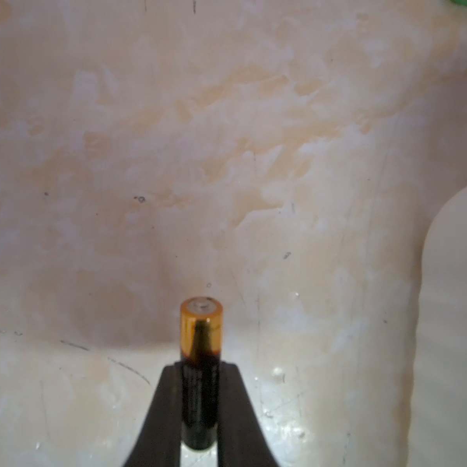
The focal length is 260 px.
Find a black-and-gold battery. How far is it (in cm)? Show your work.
Location: (200, 308)
Endpoints: (181, 373), (218, 373)
Size in the image = 218 - 181 = 37 px
Physical size ≈ 1.2 cm
Distance from the camera = focal length × physical size / size in the image = 260 × 1.2 / 37 = 8.4 cm
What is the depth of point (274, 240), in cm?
13.1
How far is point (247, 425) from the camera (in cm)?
6.5
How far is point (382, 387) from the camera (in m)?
0.130
